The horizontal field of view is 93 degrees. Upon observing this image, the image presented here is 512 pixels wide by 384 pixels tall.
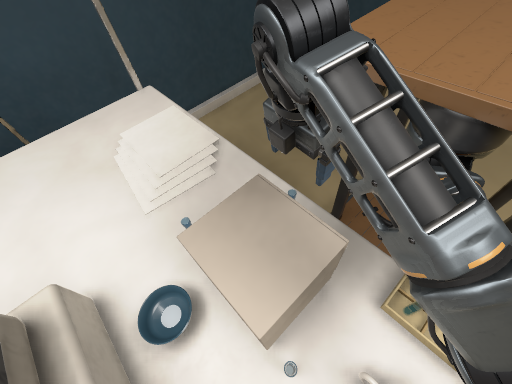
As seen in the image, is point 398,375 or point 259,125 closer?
point 398,375

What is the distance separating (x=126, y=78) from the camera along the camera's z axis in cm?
175.3

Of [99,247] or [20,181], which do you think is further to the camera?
[20,181]

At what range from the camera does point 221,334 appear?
1.776ft

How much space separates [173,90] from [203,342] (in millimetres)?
2002

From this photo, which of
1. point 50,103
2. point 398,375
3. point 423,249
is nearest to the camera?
point 423,249

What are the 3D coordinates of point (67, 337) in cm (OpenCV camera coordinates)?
(-33.9, 26.2, 43.9)

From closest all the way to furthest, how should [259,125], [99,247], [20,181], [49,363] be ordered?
1. [49,363]
2. [99,247]
3. [20,181]
4. [259,125]

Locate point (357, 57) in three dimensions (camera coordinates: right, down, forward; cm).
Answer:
(8.9, -11.8, 21.3)

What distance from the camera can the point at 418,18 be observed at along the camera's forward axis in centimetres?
52.1

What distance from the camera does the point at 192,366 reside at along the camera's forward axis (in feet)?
1.676

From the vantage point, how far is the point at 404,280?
0.546 m

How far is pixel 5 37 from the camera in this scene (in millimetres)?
1264

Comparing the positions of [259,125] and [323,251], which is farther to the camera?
[259,125]

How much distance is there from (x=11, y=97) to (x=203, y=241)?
175.4 centimetres

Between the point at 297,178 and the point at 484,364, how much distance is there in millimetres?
1589

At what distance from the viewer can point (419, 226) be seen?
174mm

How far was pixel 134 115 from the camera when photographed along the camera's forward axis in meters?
1.091

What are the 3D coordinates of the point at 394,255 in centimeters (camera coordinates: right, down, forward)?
(12.2, 5.6, 21.4)

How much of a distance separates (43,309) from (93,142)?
2.392 ft

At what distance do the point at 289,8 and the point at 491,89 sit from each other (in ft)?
1.163

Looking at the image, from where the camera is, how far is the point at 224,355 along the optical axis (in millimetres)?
517

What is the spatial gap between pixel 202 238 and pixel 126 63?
108.3cm
